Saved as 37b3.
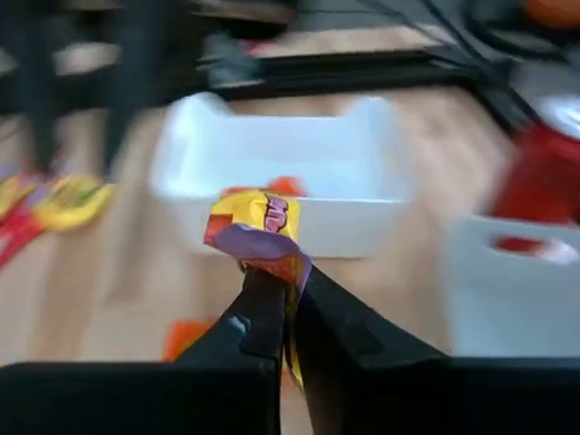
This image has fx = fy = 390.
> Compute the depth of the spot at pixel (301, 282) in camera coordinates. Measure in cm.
9.4 centimetres
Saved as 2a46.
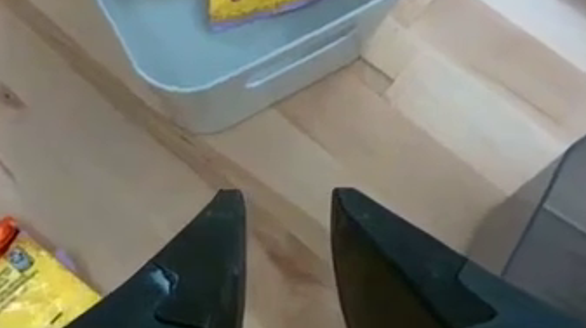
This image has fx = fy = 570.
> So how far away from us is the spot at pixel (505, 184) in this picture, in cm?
30.4 centimetres
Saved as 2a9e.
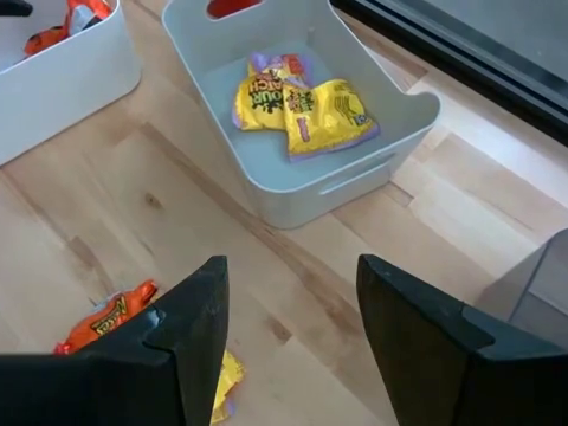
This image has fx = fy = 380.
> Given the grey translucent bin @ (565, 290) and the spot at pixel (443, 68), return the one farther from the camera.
The spot at pixel (443, 68)
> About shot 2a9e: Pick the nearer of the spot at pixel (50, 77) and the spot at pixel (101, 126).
The spot at pixel (50, 77)
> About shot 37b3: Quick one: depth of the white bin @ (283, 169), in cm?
41.7 centimetres
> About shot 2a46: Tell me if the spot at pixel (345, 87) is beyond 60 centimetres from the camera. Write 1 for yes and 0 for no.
0
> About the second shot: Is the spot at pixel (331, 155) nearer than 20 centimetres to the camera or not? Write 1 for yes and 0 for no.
0
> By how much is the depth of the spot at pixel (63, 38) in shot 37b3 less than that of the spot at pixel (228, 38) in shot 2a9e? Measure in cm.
19.0 centimetres
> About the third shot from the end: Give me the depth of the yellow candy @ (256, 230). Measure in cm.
10.0 centimetres
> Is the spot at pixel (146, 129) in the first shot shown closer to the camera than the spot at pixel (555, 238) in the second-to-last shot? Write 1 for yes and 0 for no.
0
